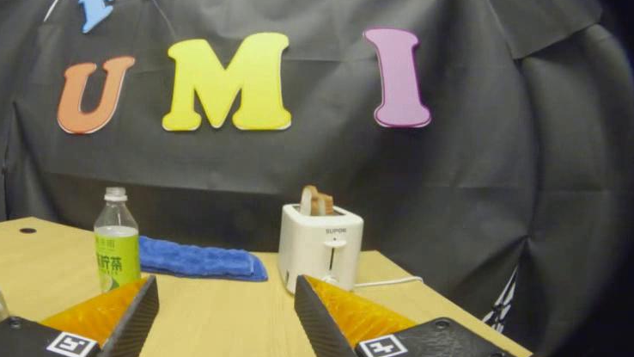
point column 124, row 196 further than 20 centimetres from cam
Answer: Yes.
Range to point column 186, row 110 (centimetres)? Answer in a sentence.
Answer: Point column 186, row 110 sits 67.4 centimetres from the camera.
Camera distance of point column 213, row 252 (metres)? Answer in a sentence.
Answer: In this image, the depth of point column 213, row 252 is roughly 0.596 metres.
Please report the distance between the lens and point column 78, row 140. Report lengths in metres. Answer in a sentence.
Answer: The depth of point column 78, row 140 is 0.654 metres.
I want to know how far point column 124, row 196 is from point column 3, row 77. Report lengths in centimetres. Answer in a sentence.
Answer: A straight line from point column 124, row 196 to point column 3, row 77 would be 120.4 centimetres long.
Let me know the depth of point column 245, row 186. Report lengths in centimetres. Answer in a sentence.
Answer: From the viewpoint of this photo, point column 245, row 186 is 67.3 centimetres away.
